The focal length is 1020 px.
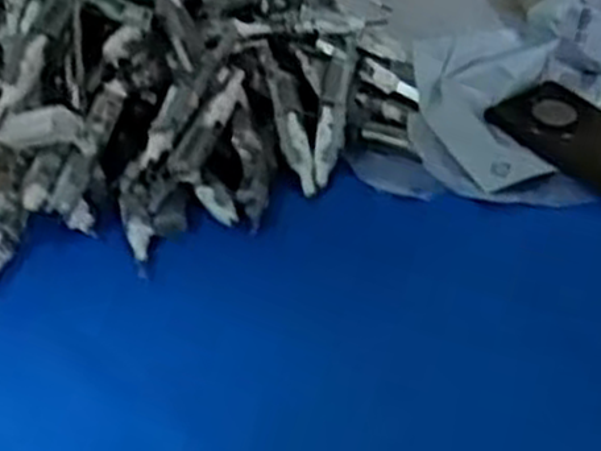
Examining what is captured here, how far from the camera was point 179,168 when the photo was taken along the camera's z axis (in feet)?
2.26

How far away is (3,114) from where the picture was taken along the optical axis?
689mm

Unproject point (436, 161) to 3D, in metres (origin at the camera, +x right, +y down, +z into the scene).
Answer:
(0.090, -0.043, 0.674)

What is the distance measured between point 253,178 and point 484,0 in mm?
252

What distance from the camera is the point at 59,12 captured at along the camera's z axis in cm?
72.5

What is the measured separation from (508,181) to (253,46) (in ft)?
0.71

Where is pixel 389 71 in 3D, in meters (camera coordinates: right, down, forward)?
(0.066, -0.110, 0.745)

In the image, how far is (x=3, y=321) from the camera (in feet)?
2.07

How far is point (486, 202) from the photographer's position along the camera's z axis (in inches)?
25.56

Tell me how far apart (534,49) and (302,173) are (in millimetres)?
185

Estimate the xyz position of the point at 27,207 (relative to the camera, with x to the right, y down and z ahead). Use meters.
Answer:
(-0.156, -0.010, 0.678)

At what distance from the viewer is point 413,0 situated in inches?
33.79

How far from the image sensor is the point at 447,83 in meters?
0.74

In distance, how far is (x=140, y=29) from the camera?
0.74 m

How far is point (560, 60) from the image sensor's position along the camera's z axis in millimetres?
747
